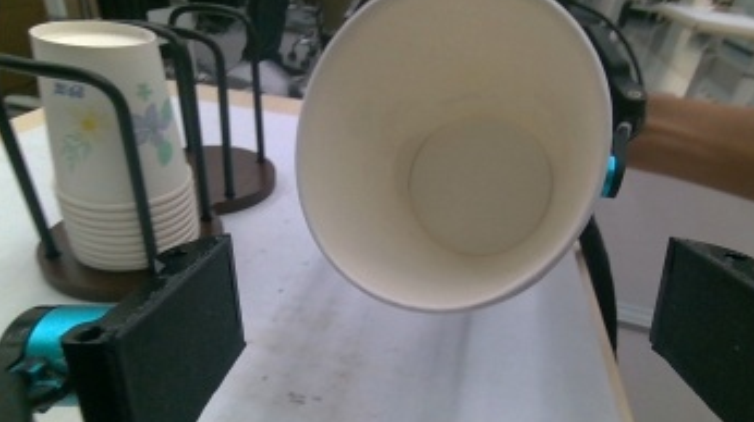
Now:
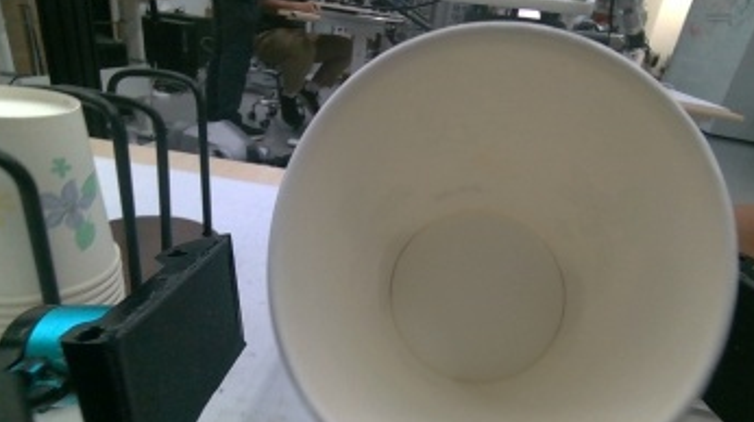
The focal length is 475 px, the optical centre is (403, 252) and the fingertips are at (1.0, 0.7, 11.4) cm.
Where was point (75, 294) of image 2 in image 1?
[160, 203]
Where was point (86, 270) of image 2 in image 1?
[167, 184]
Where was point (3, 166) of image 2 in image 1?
[101, 88]
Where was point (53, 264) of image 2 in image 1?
[143, 176]
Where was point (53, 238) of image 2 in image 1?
[142, 153]
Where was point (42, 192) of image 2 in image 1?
[132, 112]
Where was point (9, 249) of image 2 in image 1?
[109, 162]
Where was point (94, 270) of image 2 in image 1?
[173, 184]
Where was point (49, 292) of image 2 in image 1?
[140, 201]
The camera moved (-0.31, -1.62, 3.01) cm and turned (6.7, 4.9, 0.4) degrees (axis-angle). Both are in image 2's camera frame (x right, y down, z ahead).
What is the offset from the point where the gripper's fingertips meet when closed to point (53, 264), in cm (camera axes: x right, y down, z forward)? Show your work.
In image 1: (143, 176)
Lens distortion: small
Corrected for the turn = (143, 176) rotated by (-6.7, -4.9, -0.4) degrees = (91, 232)
Disparity in x = 91 - 53 = 38 px
Pixels from centre = 91 - 403 = -312 px
Depth = (focal length · move right - pixels from centre · move ahead) / disparity = (475 · (-0.31) - (-312) · 3.01) / 38 = (-147.25 - (-939.12)) / 38 = 791.87 / 38 = 20.8 cm
Right of the camera ≈ -15.5 cm
Down from the camera ≈ 0.5 cm
From the fingertips = (right, down, depth) - fingertips = (-15.5, 0.5, 20.8) - (1.0, 0.7, 11.4) = (-16.5, -0.2, 9.4) cm
Between the fingers? no
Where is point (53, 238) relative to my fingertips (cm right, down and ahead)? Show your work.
In image 1: (142, 153)
Lens distortion: small
Corrected for the turn = (142, 153) rotated by (-6.7, -4.9, -0.4) degrees = (91, 208)
Disparity in x = 91 - 53 = 38 px
Pixels from centre = 91 - 403 = -312 px
Depth = (focal length · move right - pixels from centre · move ahead) / disparity = (475 · (-0.31) - (-312) · 3.01) / 38 = (-147.25 - (-939.12)) / 38 = 791.87 / 38 = 20.8 cm
Right of the camera ≈ -15.5 cm
Down from the camera ≈ -0.6 cm
From the fingertips = (right, down, depth) - fingertips = (-15.5, -0.6, 20.8) - (1.0, 0.7, 11.4) = (-16.5, -1.3, 9.4) cm
Between the fingers? no
